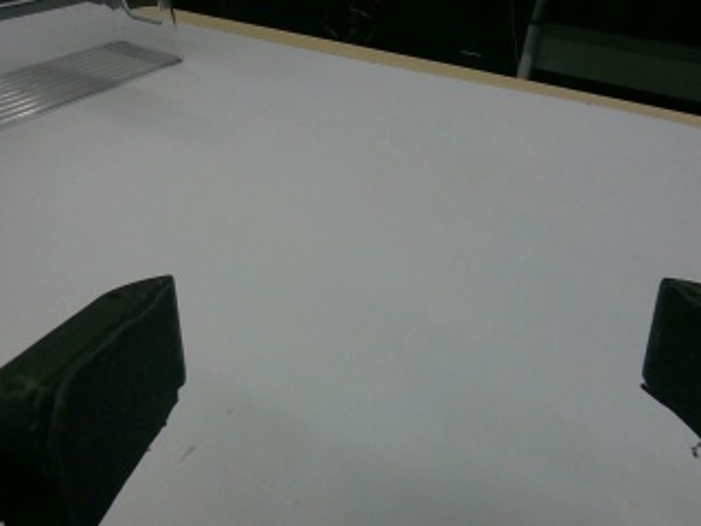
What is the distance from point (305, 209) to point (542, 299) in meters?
0.136

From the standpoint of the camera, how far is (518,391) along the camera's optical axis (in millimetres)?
184

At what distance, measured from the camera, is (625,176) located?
30.5 cm

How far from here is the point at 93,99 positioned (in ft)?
1.256

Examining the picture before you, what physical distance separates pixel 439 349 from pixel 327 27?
1.714 m

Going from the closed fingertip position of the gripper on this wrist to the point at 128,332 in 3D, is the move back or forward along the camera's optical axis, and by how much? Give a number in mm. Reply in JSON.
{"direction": "back", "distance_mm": 41}

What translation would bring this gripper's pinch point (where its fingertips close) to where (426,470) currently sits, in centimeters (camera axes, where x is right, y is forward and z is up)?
(1.3, 4.9, -6.2)

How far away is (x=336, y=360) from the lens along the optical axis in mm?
195

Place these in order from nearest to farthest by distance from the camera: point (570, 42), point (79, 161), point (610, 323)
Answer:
point (610, 323)
point (79, 161)
point (570, 42)

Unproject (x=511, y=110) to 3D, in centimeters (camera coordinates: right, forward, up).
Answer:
(13.0, 37.8, 12.3)

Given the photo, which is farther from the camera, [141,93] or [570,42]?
[570,42]

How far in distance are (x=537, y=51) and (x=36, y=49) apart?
58.78 inches

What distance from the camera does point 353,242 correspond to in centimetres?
25.3

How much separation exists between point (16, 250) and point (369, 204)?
0.184m

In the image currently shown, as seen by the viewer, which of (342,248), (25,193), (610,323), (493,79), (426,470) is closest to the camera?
(426,470)

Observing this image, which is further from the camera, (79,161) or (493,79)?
(493,79)

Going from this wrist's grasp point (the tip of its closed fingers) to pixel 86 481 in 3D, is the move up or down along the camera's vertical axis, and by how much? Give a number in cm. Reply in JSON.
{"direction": "down", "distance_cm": 1.9}

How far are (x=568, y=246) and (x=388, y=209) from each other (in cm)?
10.1

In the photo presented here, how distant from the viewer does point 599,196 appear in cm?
28.8

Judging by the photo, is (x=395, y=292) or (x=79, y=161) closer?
(x=395, y=292)

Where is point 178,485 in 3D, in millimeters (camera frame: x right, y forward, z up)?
(-56, 157, -73)

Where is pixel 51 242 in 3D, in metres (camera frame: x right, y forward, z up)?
(-0.154, 0.250, 0.011)

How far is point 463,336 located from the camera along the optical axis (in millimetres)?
205

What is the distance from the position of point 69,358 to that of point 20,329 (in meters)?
0.178

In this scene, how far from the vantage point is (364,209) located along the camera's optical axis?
0.275 m

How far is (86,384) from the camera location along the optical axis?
0.203 feet

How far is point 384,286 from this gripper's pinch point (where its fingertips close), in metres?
0.116
